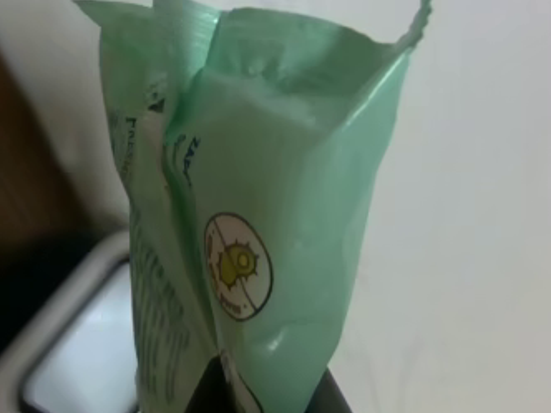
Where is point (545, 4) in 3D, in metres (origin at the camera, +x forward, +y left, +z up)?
(0.182, -0.090, 0.068)

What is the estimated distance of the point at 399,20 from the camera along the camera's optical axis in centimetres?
20.1

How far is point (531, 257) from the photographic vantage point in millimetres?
238

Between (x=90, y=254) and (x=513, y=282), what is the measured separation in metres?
0.191

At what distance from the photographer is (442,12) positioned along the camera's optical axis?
194mm

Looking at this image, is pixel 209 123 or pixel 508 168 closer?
pixel 209 123

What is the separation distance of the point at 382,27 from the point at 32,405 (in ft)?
0.676

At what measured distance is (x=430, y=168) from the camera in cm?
23.1

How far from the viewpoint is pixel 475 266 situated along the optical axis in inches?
9.88

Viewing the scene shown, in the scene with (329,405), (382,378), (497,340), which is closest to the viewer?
(329,405)

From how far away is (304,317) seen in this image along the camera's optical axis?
74 millimetres

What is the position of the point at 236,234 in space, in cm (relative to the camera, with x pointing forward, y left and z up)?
(7.4, 0.5, -0.4)

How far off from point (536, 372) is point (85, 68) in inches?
10.76

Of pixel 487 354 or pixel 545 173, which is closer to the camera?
pixel 545 173

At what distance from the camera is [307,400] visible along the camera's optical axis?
0.241 feet

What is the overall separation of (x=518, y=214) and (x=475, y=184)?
0.022 metres

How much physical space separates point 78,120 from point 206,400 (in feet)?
0.807

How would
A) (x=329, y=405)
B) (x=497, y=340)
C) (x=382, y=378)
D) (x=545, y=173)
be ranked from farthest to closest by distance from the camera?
(x=382, y=378), (x=497, y=340), (x=545, y=173), (x=329, y=405)

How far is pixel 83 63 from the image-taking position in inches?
10.41

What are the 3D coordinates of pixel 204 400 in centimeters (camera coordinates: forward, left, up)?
(7.5, 1.0, -2.7)

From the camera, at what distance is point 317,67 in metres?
0.080

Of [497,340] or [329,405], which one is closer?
[329,405]
